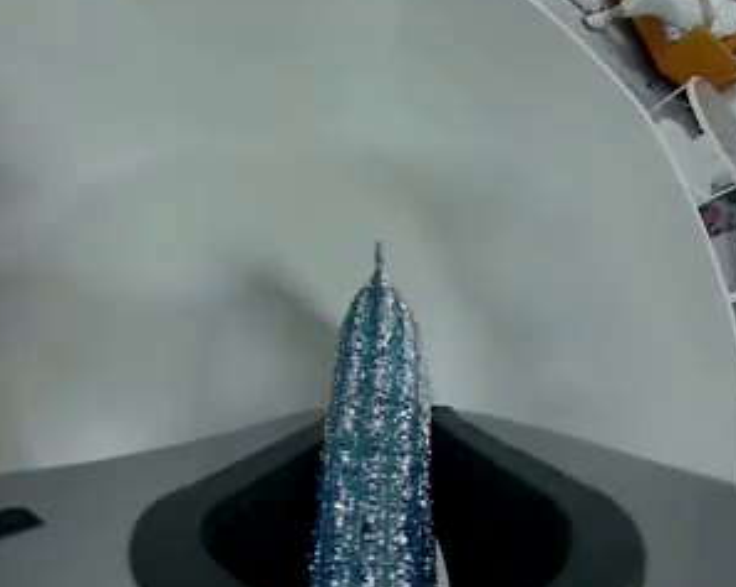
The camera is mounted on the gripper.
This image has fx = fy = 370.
<question>What's the distance from my viewpoint to the soft-looking glittery scrubber at (368, 357), in inches?</question>
<answer>3.9 inches</answer>
<question>Am I right that the spot at pixel (581, 291) is closer to the camera than the spot at pixel (365, 154), or not? Yes or no?</question>
<answer>yes</answer>
<question>If I'm looking through this camera, how far away is the spot at pixel (209, 424), in inches?</question>
<answer>5.1 inches</answer>
<question>Camera-to-spot at pixel (182, 11) range, in inches?</question>
<answer>4.2 inches</answer>
<question>How far does the spot at pixel (524, 377) lie from the point of view of this shot, in inches?</question>
<answer>5.6 inches</answer>
<question>Depth to the spot at pixel (638, 343), please. (Unit: inches)</question>
<answer>4.7 inches</answer>
